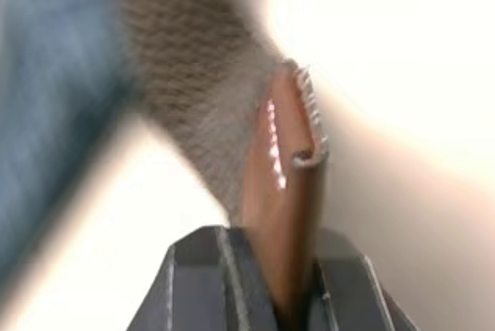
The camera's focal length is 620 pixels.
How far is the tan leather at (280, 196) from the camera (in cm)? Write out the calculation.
True size ~ 2.6 cm
Edges: (269, 291), (297, 65)
Apparent size = sqrt((297 - 269)**2 + (291 - 65)**2) = 228 px
Distance = focal length * true size / apparent size = 620 * 2.6 / 228 = 7.1 cm
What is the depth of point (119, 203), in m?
0.18
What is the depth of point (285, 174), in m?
0.06
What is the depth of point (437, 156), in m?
0.11
